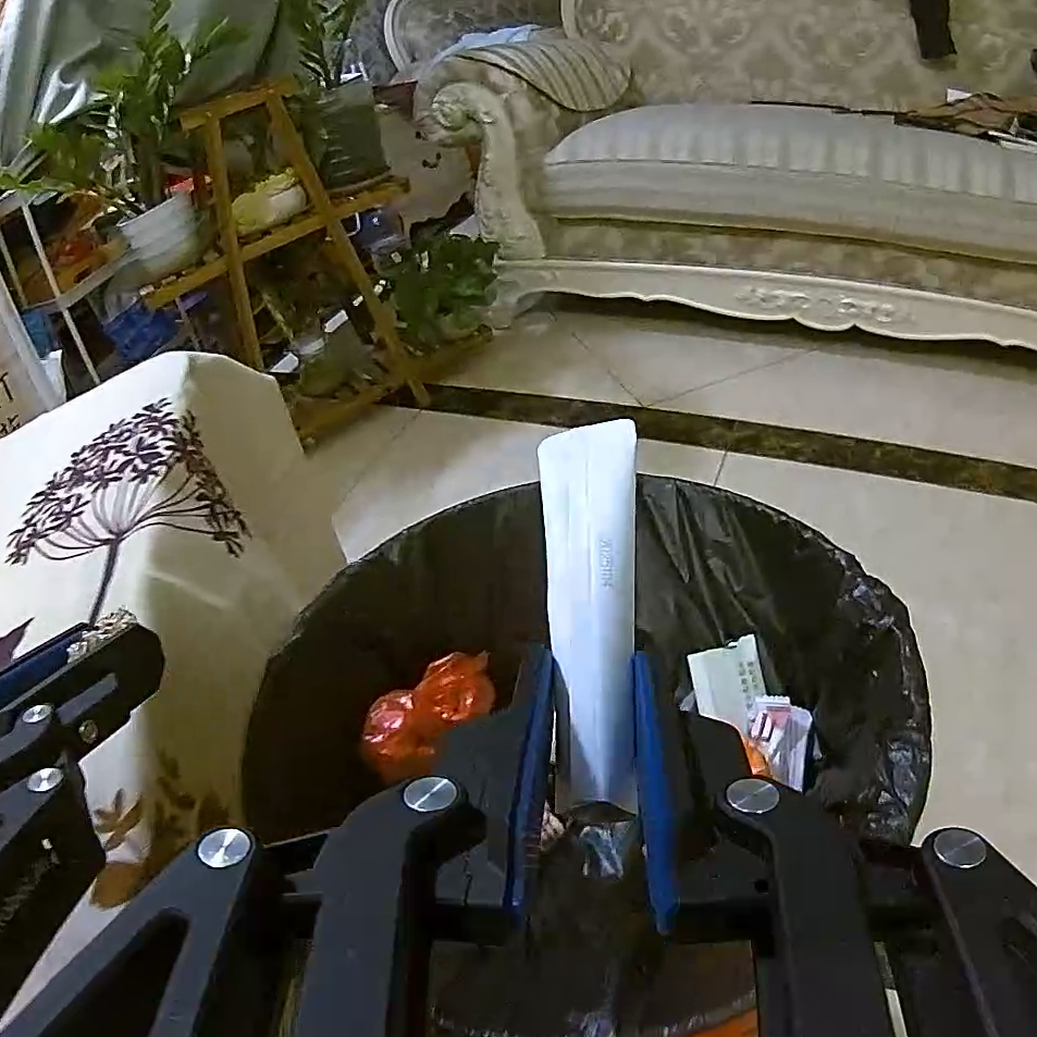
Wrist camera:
Q1. To end up at the red-orange bag scrap, should the flat white squeezed-out tube be nudged left or right?
A1. left

Q2. hey, quick one: if someone slid the flat white squeezed-out tube over to the red-orange bag scrap, would it be getting closer to the camera or farther from it?
A2. farther

Q3. Considering only width, is the flat white squeezed-out tube too wide to pass between fingers opened to 3.5 cm? Answer yes or no.
A3. No.

